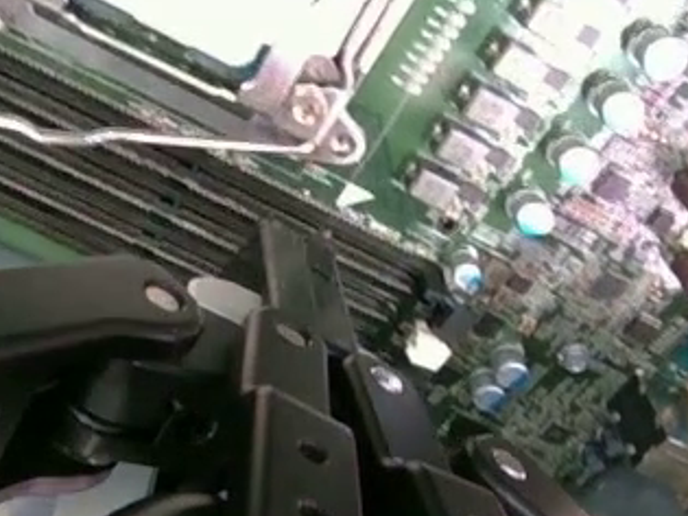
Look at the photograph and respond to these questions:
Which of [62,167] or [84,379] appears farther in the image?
[62,167]

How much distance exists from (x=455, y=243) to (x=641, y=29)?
0.059 m

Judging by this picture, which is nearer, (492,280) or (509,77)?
(509,77)

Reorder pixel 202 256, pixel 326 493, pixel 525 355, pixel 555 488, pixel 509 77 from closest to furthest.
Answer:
pixel 326 493 → pixel 555 488 → pixel 509 77 → pixel 202 256 → pixel 525 355

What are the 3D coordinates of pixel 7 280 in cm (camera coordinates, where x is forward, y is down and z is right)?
(9.6, 0.3, -3.9)

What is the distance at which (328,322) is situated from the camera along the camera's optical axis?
0.134m

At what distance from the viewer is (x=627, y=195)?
0.210 meters

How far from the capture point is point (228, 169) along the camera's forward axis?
20.0cm

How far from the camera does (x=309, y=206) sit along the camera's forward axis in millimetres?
207

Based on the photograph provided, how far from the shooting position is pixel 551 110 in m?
0.198

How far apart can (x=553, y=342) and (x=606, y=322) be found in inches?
0.52

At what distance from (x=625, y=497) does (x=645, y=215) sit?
7.7 cm

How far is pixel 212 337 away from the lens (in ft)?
0.386

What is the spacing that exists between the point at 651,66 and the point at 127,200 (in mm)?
115

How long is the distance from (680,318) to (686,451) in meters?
0.033

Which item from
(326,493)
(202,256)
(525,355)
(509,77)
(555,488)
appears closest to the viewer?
(326,493)

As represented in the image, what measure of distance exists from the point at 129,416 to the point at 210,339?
0.017 meters

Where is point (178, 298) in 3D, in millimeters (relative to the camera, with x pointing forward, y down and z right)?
(113, 5, -22)

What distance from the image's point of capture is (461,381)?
9.25 inches

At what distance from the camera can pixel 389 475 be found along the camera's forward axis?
0.341ft

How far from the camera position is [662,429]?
0.217 meters

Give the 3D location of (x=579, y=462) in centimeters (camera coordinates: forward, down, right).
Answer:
(25.1, 5.8, 6.5)

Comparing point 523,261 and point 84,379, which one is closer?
point 84,379
